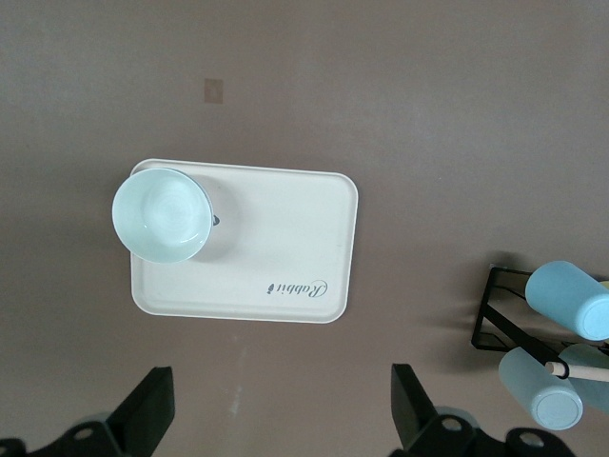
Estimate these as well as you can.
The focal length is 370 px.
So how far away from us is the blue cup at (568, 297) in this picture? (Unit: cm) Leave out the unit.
41.5
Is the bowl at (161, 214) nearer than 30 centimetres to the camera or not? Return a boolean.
false
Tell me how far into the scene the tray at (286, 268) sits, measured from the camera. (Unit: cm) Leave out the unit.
53.1
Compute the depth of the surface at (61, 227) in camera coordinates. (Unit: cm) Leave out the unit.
50.1
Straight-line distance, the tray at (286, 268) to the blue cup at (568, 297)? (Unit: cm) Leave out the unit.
34.7
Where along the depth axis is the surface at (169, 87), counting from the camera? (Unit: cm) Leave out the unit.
46.9
